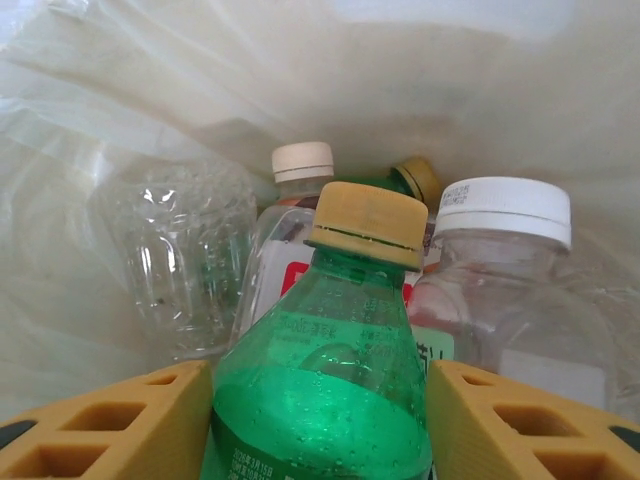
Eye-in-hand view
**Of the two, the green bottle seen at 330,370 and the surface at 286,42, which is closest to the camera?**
The green bottle seen at 330,370.

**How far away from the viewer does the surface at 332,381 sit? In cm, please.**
8.6 cm.

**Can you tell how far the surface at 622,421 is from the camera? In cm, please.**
6.5 cm.

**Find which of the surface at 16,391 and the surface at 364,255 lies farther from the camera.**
The surface at 16,391.

